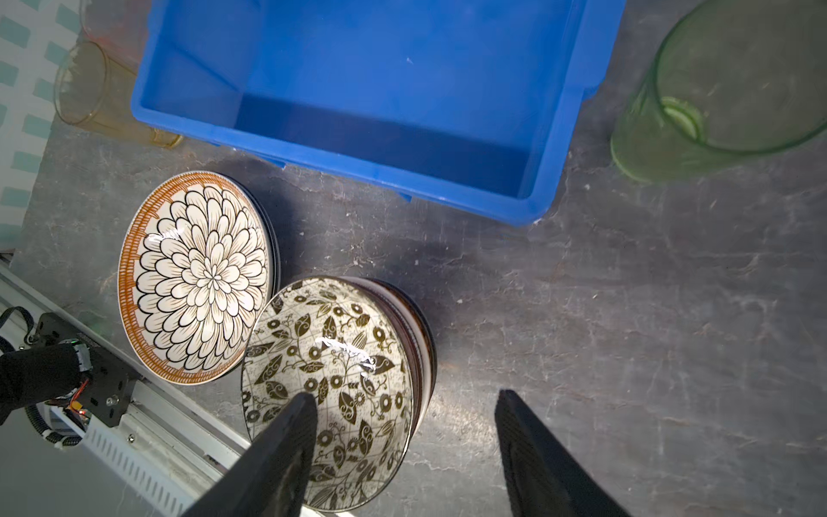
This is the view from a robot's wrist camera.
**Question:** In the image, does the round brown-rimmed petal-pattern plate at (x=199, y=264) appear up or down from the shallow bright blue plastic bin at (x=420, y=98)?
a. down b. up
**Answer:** a

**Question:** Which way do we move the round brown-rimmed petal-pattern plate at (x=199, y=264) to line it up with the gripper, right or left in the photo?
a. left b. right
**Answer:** b

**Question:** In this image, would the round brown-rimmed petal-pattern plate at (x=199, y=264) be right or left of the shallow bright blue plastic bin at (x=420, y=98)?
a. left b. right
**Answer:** a

